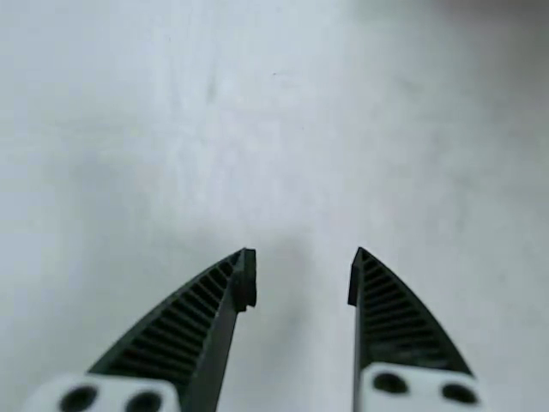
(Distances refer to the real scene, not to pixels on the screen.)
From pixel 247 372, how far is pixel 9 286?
117mm

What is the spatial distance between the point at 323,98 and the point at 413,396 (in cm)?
13.6

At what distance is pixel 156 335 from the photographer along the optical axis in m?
0.090

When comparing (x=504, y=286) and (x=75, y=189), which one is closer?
(x=504, y=286)

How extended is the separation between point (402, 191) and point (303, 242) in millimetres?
45

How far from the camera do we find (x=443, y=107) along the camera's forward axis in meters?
0.165

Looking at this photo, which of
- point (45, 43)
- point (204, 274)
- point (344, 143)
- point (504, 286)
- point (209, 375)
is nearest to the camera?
point (209, 375)

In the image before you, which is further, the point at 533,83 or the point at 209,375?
the point at 533,83

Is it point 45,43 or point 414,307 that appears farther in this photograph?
point 45,43

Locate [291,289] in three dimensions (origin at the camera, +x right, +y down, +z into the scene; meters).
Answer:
(0.007, 0.034, 0.155)

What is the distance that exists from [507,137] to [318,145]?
0.248ft

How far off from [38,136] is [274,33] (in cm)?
12.9

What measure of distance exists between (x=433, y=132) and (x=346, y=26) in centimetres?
6.7

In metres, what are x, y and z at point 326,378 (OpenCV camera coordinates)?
(0.019, 0.064, 0.144)

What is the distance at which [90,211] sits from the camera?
0.180 metres

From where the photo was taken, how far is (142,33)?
0.204 meters

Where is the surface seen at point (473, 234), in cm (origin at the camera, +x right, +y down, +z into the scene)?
(7.6, 1.1, 14.9)

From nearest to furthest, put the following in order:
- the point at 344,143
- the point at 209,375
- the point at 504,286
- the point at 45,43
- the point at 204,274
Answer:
the point at 209,375 → the point at 204,274 → the point at 504,286 → the point at 344,143 → the point at 45,43

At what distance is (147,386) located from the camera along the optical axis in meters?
0.069

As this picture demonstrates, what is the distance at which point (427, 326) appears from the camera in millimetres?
89

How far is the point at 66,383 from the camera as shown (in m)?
0.070

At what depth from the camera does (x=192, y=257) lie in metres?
0.166

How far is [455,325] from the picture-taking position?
0.465 feet
